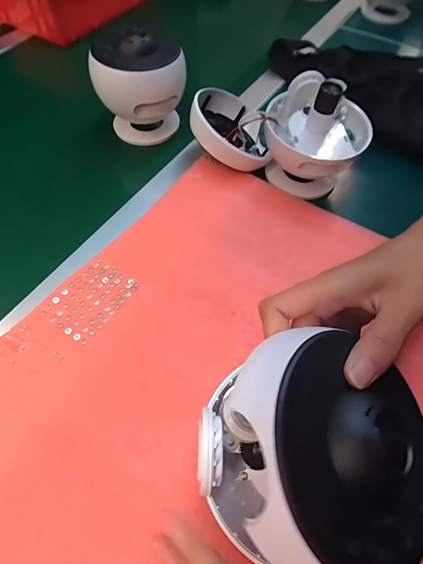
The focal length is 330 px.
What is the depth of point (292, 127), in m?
0.352
